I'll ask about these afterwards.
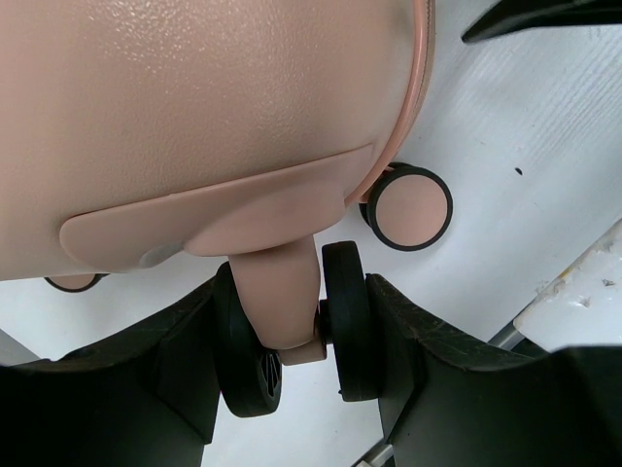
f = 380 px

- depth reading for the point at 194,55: 8.1 centimetres.
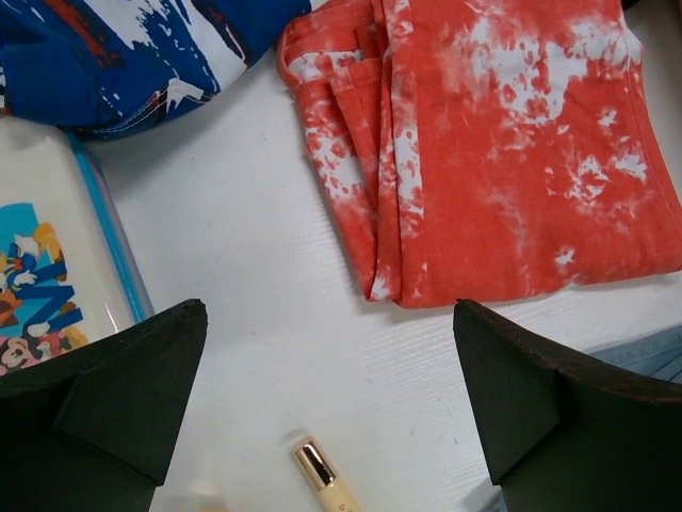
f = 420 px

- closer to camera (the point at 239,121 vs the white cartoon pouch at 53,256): The white cartoon pouch at 53,256.
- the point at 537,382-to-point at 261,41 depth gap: 22.4 centimetres.
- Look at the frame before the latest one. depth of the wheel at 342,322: 11.6 centimetres.
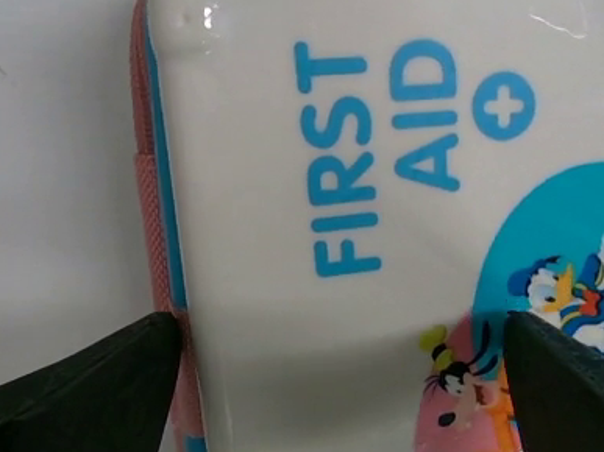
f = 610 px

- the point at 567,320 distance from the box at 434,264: 3.7 centimetres.
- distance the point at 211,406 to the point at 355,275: 4.3 centimetres.
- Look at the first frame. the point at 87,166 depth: 8.9 centimetres.
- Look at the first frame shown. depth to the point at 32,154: 8.7 centimetres.
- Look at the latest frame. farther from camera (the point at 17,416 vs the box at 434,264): The box at 434,264.
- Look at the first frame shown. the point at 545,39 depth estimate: 23.8 centimetres.
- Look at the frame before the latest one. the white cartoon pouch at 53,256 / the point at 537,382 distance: 24.6 centimetres.
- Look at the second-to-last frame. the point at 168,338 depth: 12.1 centimetres.
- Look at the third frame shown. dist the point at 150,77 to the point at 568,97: 9.0 centimetres.
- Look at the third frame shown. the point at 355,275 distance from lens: 13.3 centimetres.
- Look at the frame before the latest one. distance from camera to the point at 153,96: 26.4 centimetres.
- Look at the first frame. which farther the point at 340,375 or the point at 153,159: The point at 340,375.
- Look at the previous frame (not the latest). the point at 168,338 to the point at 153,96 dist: 20.4 centimetres.
